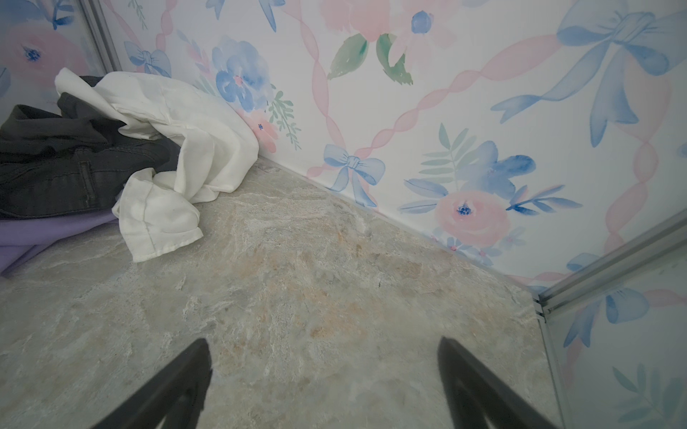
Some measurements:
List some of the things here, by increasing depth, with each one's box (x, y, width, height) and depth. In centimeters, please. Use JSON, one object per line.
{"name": "white cloth garment", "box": [55, 68, 203, 194], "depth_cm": 35.2}
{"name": "black denim pants", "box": [0, 93, 180, 125], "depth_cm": 35.3}

